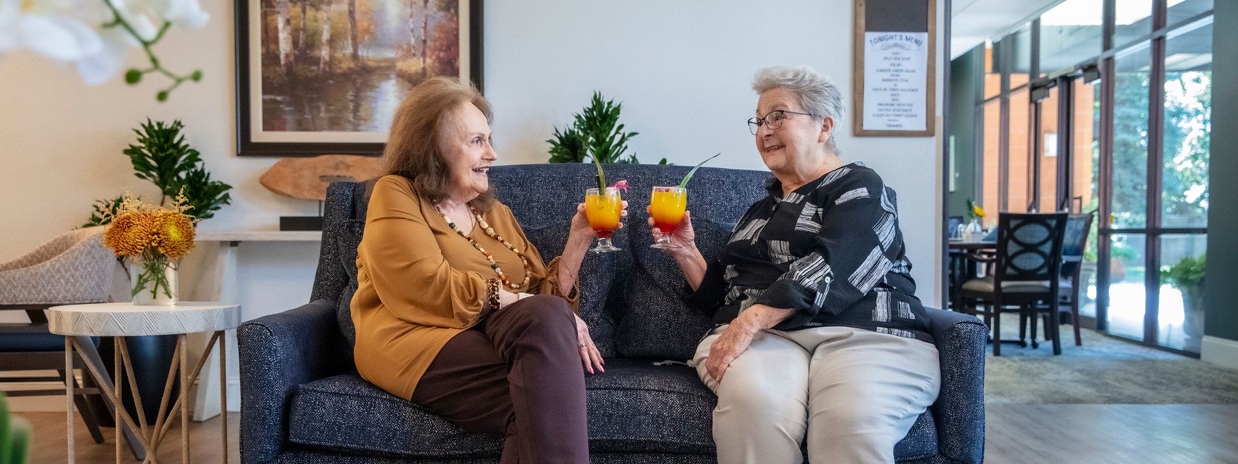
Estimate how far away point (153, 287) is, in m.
2.25
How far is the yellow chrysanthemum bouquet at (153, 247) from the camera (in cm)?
222.1
